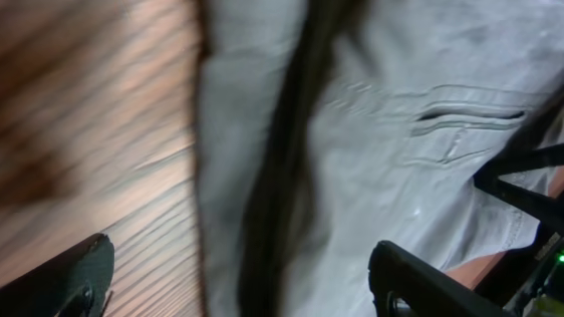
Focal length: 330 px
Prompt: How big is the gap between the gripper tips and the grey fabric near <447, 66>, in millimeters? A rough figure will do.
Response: 157 mm

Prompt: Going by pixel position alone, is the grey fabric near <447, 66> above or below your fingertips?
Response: above

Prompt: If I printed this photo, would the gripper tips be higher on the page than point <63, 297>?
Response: yes

